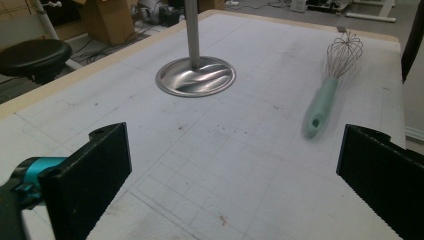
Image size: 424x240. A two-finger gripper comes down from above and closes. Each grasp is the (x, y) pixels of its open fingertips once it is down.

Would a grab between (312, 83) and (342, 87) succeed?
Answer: No

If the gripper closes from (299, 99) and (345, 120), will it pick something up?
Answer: Yes

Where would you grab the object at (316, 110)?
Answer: [[306, 104], [336, 113]]

